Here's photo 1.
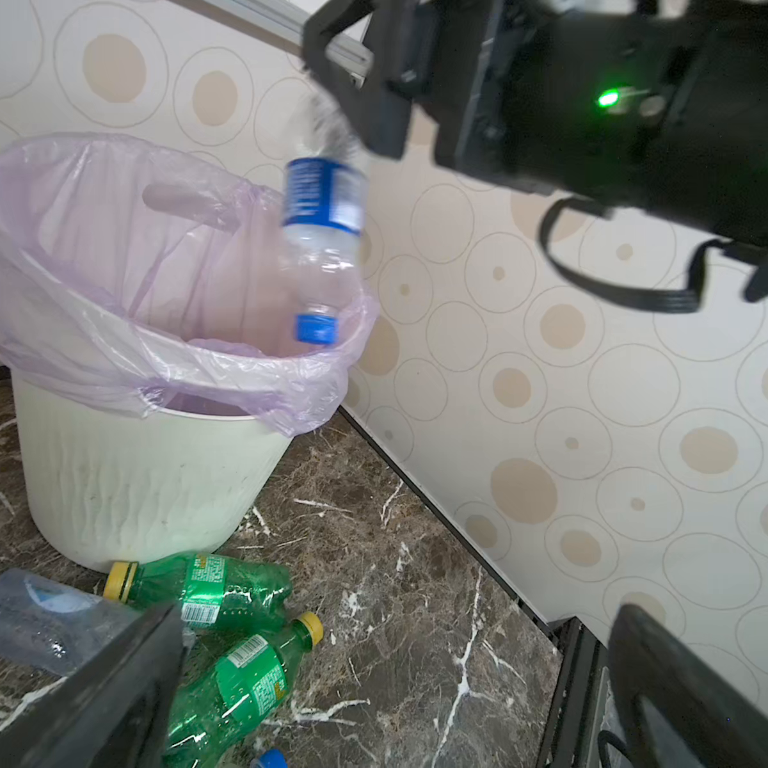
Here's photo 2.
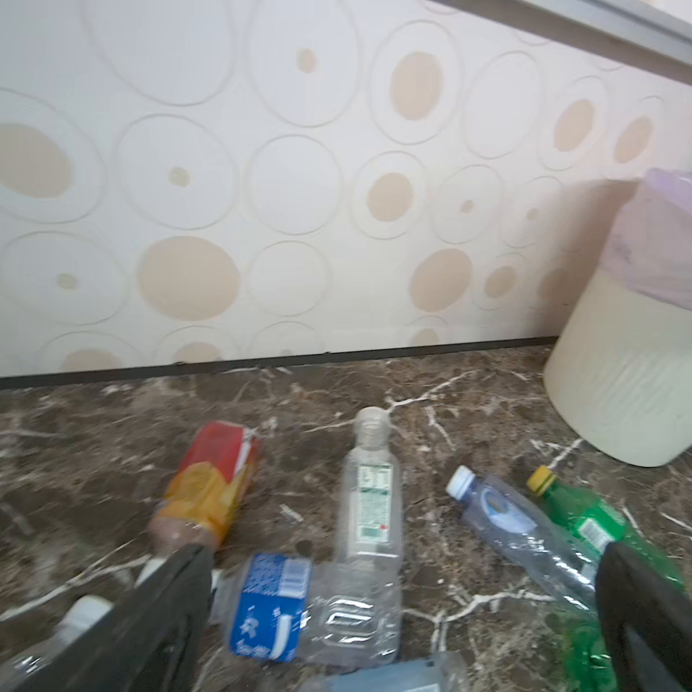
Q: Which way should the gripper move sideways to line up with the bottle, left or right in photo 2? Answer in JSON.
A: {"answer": "right"}
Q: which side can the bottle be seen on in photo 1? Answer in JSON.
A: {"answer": "left"}
